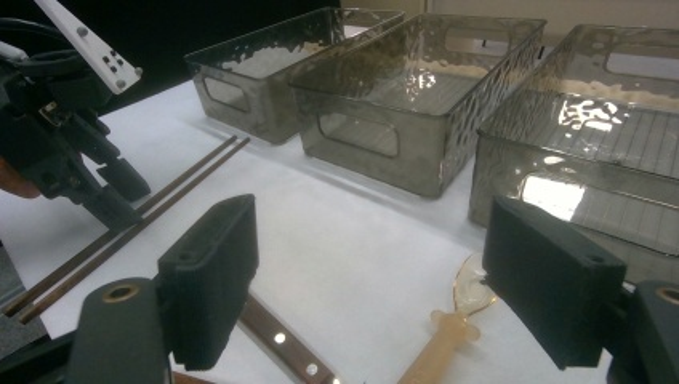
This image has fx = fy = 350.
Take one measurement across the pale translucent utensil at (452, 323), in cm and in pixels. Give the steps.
Actual size ≈ 2.8 cm
Endpoints: (431, 314), (479, 336)
Apparent size = sqrt((479 - 431)^2 + (336 - 314)^2) = 53 px
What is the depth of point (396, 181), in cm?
30.5
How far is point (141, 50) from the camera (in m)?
0.56
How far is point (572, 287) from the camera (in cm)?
7.0
